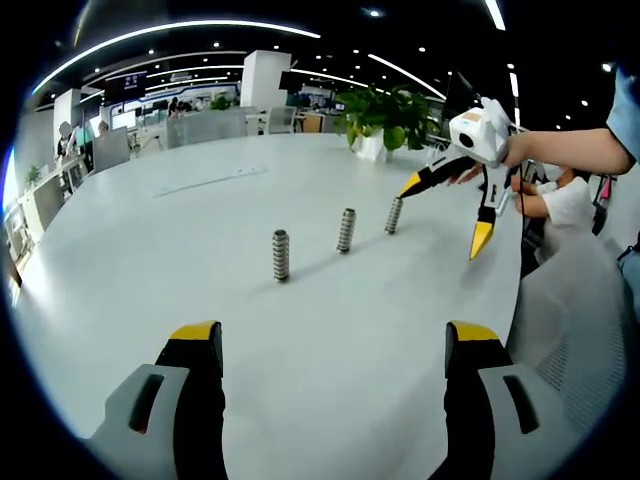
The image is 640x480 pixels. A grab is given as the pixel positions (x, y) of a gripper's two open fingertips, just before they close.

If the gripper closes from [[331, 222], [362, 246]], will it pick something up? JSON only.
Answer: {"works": true}

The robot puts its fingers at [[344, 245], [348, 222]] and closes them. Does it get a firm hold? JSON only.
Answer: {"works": true}

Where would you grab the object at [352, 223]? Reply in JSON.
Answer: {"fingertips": [[332, 225], [361, 241]]}

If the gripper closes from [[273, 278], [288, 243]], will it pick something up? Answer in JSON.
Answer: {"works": true}

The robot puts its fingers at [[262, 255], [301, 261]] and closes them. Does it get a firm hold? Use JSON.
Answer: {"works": true}

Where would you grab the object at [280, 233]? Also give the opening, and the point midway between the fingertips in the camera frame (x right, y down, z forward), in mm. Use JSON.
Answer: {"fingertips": [[262, 254], [301, 264]], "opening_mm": 42, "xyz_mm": [-45, 24, 201]}

